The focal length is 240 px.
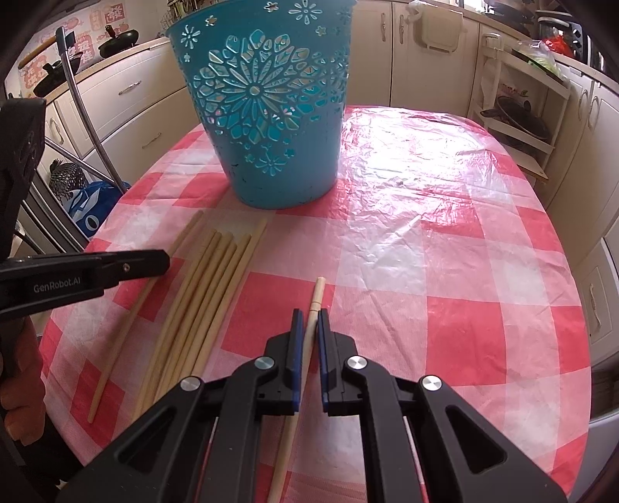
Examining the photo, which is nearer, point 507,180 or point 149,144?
point 507,180

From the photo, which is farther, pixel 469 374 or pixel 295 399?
pixel 469 374

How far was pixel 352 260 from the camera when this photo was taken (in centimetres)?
15.3

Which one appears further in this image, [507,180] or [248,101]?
[507,180]

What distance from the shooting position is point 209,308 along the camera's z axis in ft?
0.45

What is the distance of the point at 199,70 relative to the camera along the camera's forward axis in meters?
0.09

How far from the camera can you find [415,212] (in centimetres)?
17.4

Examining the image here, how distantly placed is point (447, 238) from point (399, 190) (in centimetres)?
6.1

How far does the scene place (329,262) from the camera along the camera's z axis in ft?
0.50

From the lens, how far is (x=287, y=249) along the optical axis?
0.16 metres

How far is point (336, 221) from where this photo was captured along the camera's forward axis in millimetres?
175

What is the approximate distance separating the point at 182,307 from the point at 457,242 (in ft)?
0.66

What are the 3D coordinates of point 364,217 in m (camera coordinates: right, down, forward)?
(0.040, -0.032, 0.175)

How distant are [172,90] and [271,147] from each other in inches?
53.84

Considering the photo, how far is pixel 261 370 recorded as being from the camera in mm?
73

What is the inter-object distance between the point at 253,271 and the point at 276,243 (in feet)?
0.09

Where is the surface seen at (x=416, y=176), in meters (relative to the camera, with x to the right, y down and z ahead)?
(0.100, -0.079, 0.201)
